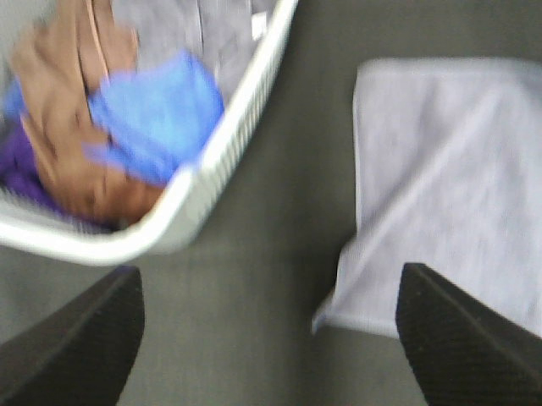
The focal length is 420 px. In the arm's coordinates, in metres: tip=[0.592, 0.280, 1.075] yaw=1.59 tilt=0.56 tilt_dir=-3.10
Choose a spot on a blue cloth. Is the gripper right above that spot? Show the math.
Blue cloth: at (161, 114)
Going straight down, the gripper lands at: (266, 273)
Error right in the image ≈ -0.108 m
Error up in the image ≈ 0.157 m
Image right, in the arm's axes = (cos(yaw), sin(yaw)) = (cos(1.59), sin(1.59)) = (-0.019, 1.000)
Image up, in the arm's axes = (-sin(yaw), cos(yaw)) = (-1.000, -0.019)
Move = error right * image right + error up * image up = -0.108 * (-0.019, 1.000) + 0.157 * (-1.000, -0.019) = (-0.155, -0.111) m
Target = tip + move = (0.592, 0.280) + (-0.155, -0.111) = (0.437, 0.169) m
Length of the move = sqrt((-0.155)^2 + (-0.111)^2) = 0.191 m
Lined up (within 0.02 m)? 0.191 >= 0.02, so no
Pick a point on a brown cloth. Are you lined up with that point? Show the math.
Brown cloth: at (61, 61)
Going straight down, the gripper lands at: (266, 273)
Error right in the image ≈ -0.213 m
Error up in the image ≈ 0.212 m
Image right, in the arm's axes = (cos(yaw), sin(yaw)) = (cos(1.59), sin(1.59)) = (-0.019, 1.000)
Image up, in the arm's axes = (-sin(yaw), cos(yaw)) = (-1.000, -0.019)
Move = error right * image right + error up * image up = -0.213 * (-0.019, 1.000) + 0.212 * (-1.000, -0.019) = (-0.208, -0.217) m
Target = tip + move = (0.592, 0.280) + (-0.208, -0.217) = (0.384, 0.063) m
Length of the move = sqrt((-0.208)^2 + (-0.217)^2) = 0.301 m
Lined up (within 0.02 m)? 0.301 >= 0.02, so no
